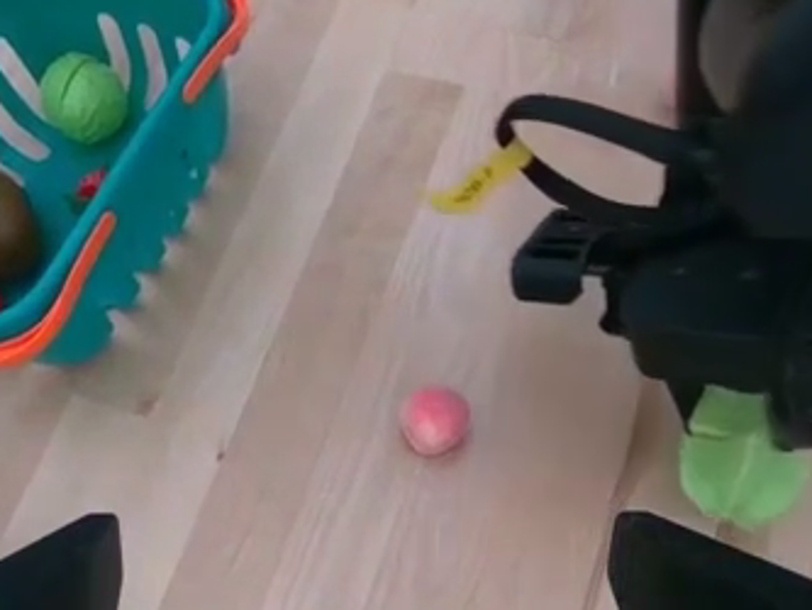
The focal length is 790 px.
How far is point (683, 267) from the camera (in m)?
0.27
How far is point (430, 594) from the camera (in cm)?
37.2
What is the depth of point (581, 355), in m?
0.40
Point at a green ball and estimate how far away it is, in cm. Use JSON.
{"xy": [81, 84], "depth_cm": 44.6}
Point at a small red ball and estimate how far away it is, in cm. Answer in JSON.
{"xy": [432, 420], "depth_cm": 37.4}
